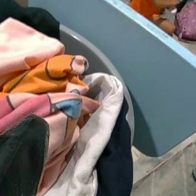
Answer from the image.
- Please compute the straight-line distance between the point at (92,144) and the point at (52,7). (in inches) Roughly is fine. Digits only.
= 12
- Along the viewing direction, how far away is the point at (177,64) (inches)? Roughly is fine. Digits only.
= 14
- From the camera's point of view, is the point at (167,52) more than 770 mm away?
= no
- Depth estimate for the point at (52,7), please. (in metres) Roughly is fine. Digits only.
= 0.43
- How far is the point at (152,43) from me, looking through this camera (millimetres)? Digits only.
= 358
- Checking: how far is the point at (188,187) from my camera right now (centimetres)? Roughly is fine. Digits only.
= 89
